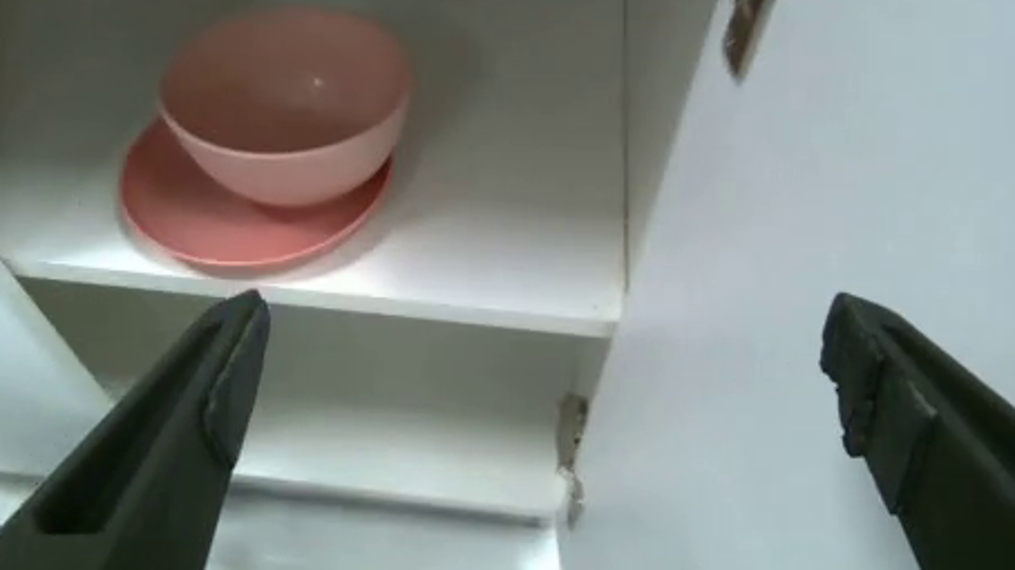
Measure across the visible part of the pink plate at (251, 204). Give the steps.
Physical span ≈ 14.4 cm
Opposite edges: (120, 183), (361, 223)
Apparent span = sqrt((361 - 120)^2 + (223 - 183)^2) = 244 px
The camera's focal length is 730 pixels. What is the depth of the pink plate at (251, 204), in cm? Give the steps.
Distance from the camera = focal length * physical span / apparent span = 730 * 14.4 / 244 = 43.1 cm
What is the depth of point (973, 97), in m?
0.139
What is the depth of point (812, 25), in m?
0.197
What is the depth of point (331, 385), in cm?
68.2
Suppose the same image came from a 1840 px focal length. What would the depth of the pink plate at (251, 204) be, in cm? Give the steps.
Distance from the camera = focal length * physical span / apparent span = 1840 * 14.4 / 244 = 108.6 cm
